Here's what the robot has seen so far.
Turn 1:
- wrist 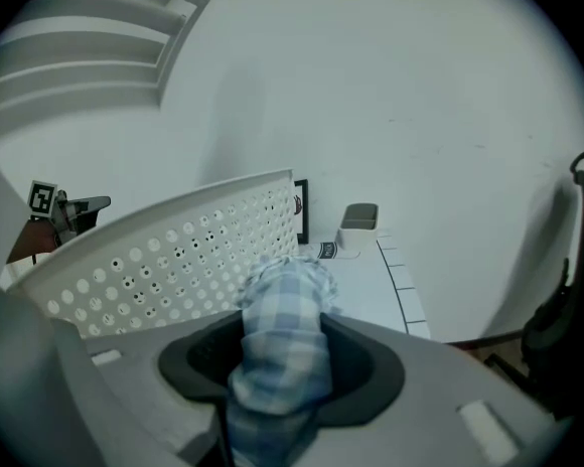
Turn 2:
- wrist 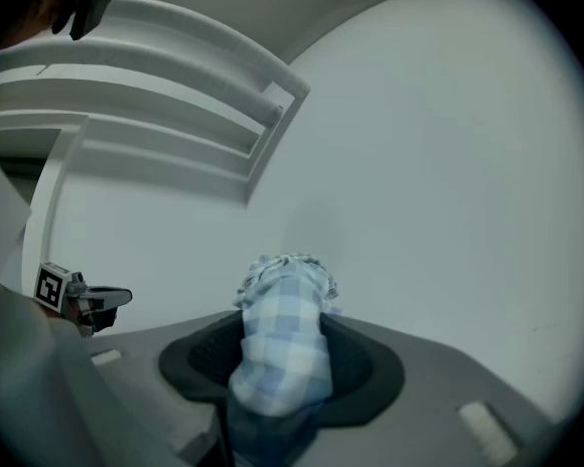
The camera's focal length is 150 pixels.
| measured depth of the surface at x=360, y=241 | 38.0 cm |
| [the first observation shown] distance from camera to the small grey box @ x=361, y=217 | 40.2 cm |
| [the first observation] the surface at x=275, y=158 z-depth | 48.4 cm |
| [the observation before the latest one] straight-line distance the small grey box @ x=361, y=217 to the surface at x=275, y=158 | 33.3 cm |
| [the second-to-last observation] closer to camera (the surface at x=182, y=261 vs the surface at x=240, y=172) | the surface at x=182, y=261 |
